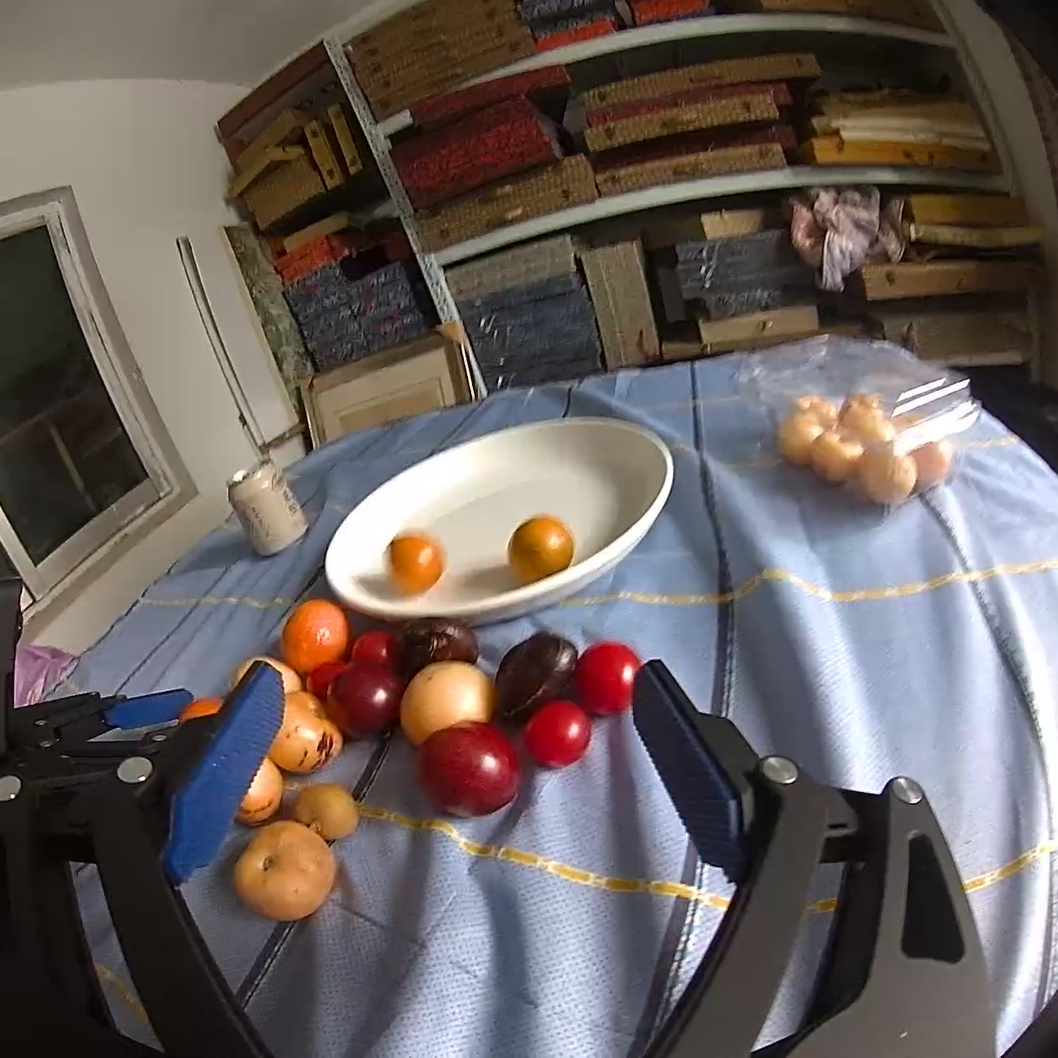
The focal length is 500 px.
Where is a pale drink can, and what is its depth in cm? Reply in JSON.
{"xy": [267, 505], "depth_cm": 47.9}
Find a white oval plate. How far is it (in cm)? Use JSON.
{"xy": [627, 440], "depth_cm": 37.1}
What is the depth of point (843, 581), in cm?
20.5
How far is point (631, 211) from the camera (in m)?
1.131
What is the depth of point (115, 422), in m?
1.254
